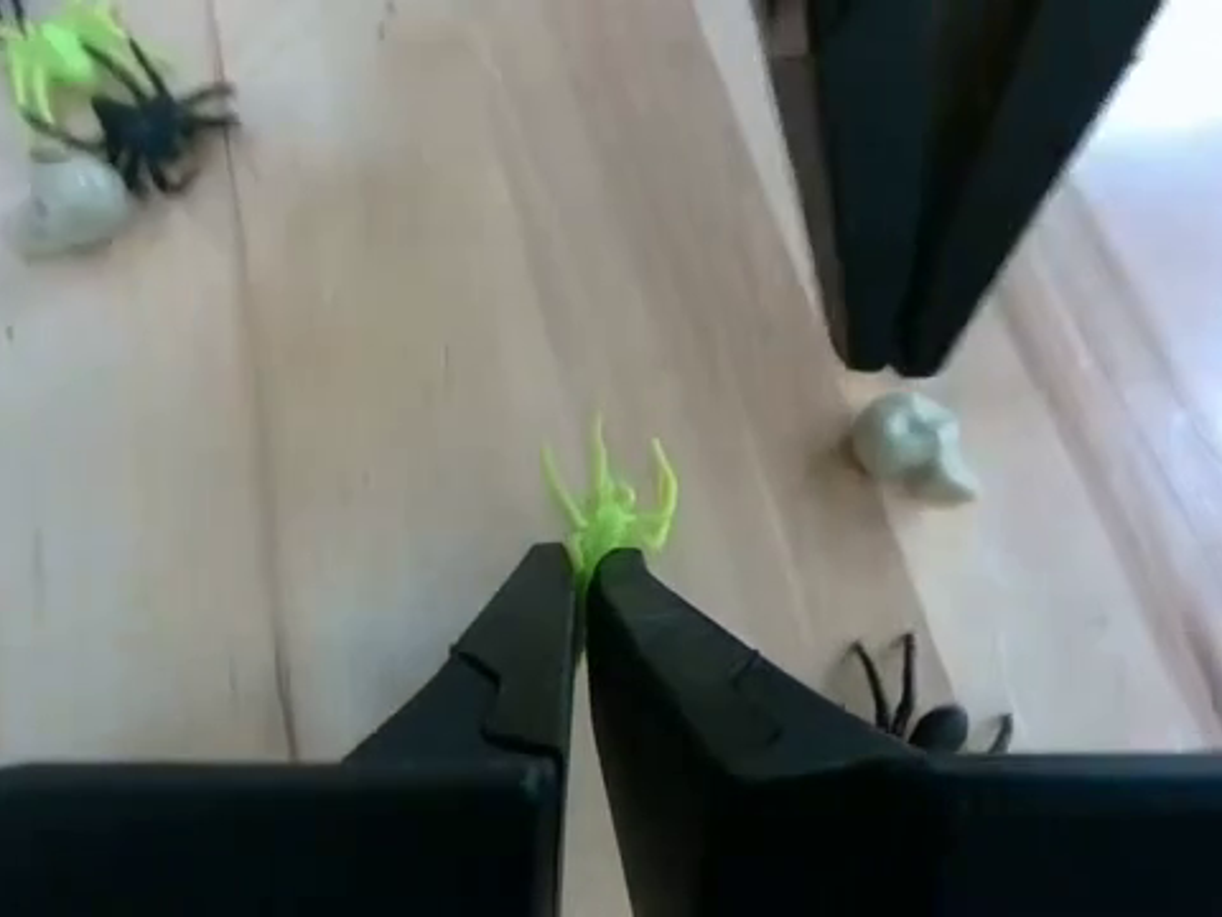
Operator: From the camera's viewpoint, should the green spider near (612, 526) be moved left or right to close the sideways gap to the black spider near (940, 729)?
(1) right
(2) left
Robot: 1
Operator: If the camera photo were rotated 360 degrees, which side of the green spider near (612, 526) would the pale whitish decoration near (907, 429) appear on: left or right?
(1) right
(2) left
Robot: 1
Operator: Taking the top-left corner as the origin, which would have the maximum y pixel coordinate, the black spider near (940, 729) or the pale whitish decoration?
(1) the black spider
(2) the pale whitish decoration
Robot: 1
